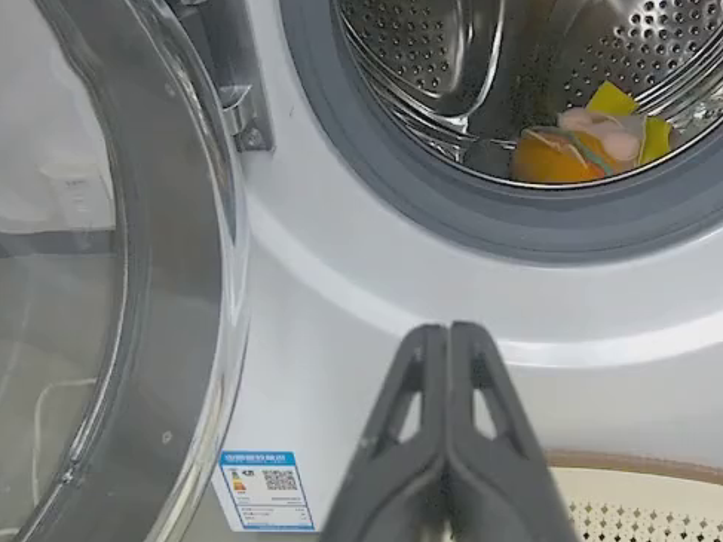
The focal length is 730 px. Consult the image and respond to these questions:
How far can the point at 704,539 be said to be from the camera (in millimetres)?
544

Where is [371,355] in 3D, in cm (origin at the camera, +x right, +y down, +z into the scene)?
(0.8, 6.4, 54.0)

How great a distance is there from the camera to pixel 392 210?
0.49m

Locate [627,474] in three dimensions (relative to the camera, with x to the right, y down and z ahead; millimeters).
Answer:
(208, 161, 543)

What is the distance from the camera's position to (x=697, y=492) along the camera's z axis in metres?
0.53

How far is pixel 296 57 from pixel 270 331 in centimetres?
19.8

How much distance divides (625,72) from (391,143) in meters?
0.41

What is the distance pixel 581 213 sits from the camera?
0.49m

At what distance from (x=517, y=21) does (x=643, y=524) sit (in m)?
0.53

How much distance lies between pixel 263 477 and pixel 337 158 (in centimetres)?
30.9

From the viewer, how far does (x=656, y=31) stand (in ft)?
2.39

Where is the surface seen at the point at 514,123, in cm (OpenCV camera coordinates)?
(17.8, -17.1, 83.9)

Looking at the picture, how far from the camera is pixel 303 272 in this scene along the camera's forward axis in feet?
1.69

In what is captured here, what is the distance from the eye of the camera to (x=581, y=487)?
55.7 cm

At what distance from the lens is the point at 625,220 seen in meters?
0.47

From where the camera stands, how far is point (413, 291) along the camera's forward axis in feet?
1.72

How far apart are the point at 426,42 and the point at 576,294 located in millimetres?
411
